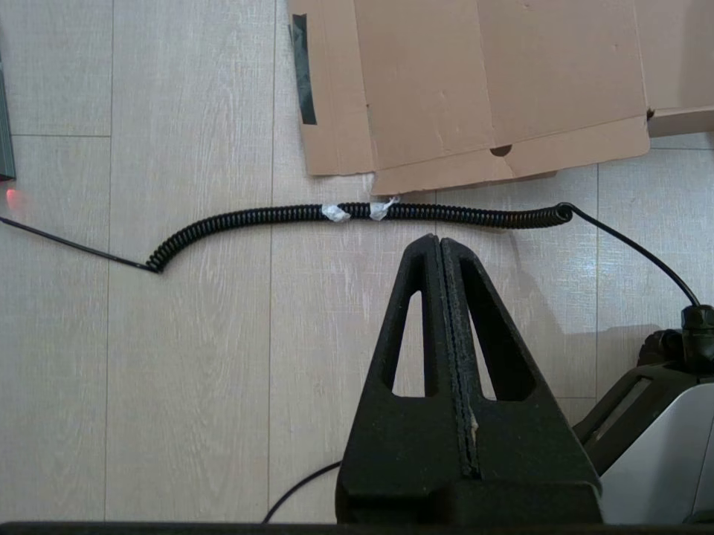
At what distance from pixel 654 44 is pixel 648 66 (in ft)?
0.095

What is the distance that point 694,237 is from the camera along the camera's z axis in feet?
1.893

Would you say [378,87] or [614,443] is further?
[378,87]

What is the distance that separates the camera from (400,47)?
0.586m

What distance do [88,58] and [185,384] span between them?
42.9 centimetres

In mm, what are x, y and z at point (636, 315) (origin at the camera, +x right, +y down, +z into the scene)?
(354, 61, 582)

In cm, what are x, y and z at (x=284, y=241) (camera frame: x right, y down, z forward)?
(-9.0, -3.3, 61.8)

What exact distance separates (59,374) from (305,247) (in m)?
0.352

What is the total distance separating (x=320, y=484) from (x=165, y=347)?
26.2 cm

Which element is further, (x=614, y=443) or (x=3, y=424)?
(x=3, y=424)

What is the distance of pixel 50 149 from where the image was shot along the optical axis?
0.639m

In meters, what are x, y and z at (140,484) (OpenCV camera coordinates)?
(-0.274, 0.276, 0.630)

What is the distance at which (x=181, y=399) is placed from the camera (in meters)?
0.627

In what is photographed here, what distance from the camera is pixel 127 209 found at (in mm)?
633

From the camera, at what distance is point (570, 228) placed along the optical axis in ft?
1.933

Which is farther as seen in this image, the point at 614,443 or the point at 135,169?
the point at 135,169

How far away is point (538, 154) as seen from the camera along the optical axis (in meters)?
0.519

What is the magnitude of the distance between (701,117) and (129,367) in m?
0.733

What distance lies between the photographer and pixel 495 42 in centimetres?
53.9

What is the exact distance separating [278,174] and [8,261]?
36.1 centimetres

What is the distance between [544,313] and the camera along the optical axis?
59.1 centimetres
